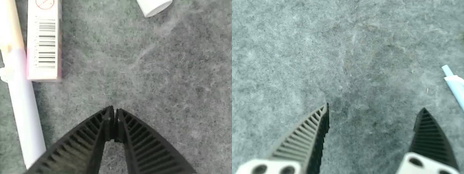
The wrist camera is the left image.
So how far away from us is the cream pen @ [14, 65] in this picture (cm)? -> 13.5 cm
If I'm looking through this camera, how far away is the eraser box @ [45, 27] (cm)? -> 13.8 cm
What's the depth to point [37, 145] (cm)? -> 13.7 cm
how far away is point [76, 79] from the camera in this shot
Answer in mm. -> 153 mm
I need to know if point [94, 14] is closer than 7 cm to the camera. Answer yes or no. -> no
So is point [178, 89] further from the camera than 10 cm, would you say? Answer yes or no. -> yes
